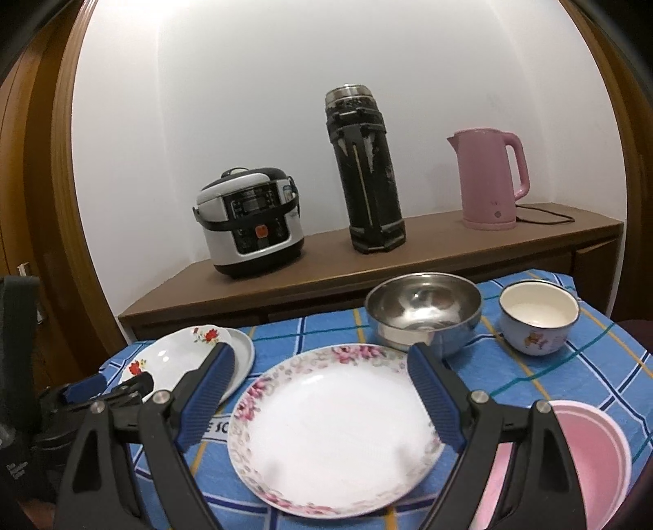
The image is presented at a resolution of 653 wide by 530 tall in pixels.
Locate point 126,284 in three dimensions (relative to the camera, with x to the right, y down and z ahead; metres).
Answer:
(-0.480, 0.014, 0.491)

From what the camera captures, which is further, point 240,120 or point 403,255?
point 240,120

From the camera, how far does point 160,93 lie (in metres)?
0.593

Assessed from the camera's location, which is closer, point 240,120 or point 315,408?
point 315,408

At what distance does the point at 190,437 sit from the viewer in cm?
6.4

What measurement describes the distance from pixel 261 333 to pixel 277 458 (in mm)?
216

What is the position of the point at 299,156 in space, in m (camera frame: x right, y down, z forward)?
(-0.057, -0.368, 0.689)

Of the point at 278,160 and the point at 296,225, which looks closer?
the point at 296,225

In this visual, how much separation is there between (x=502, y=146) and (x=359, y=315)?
497 millimetres

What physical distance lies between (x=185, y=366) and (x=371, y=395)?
25.5cm

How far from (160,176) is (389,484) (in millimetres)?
910

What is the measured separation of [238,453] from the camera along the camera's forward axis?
0.494 ft

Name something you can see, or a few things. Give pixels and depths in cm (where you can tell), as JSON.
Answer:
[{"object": "pink kettle", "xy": [489, 177], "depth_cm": 41.5}, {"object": "small enamel cup", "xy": [539, 316]}, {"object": "tall black flask", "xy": [365, 171], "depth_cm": 39.3}, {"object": "pink bowl", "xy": [587, 452]}, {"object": "brown sideboard", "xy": [408, 261], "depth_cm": 38.5}, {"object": "steel bowl", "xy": [422, 312], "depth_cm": 27.2}]

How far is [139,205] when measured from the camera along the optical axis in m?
0.555

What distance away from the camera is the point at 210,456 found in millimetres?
167

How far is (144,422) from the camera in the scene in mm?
55

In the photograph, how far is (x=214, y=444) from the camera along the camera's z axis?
180mm

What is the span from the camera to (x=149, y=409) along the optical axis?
0.062 meters
